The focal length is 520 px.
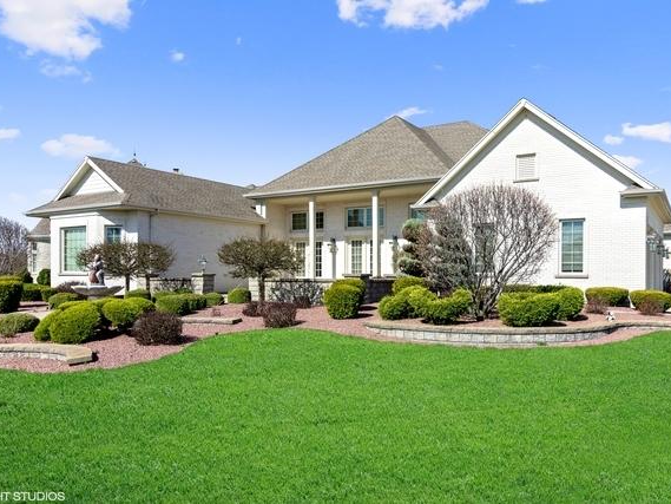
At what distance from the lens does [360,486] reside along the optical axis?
177 inches

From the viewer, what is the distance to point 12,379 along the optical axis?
879cm

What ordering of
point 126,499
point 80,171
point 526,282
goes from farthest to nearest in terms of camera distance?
1. point 80,171
2. point 526,282
3. point 126,499

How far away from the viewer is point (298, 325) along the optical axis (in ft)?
44.5

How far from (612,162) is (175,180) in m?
20.7

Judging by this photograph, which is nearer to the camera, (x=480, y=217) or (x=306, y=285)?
(x=480, y=217)

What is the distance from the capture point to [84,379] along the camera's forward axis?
863cm

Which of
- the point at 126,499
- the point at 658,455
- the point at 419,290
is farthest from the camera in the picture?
the point at 419,290

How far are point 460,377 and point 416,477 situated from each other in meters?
3.85

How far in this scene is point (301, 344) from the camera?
1085 cm

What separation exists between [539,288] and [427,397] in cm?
1041

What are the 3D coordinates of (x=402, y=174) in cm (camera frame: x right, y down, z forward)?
(286, -331, 2217)

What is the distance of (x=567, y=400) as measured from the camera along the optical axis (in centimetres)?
704

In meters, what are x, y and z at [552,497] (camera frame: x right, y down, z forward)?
(1.79, 2.03, 4.28)

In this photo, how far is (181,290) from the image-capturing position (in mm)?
20713

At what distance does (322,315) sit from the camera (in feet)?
50.2

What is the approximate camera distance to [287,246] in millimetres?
17575

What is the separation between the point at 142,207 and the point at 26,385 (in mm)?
15298

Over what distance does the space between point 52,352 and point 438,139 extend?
2132 centimetres

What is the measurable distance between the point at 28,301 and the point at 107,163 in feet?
23.9

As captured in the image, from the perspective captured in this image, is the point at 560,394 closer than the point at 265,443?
No

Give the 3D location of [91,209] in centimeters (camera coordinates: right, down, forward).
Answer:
(-1087, -189, 2361)

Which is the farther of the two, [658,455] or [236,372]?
[236,372]
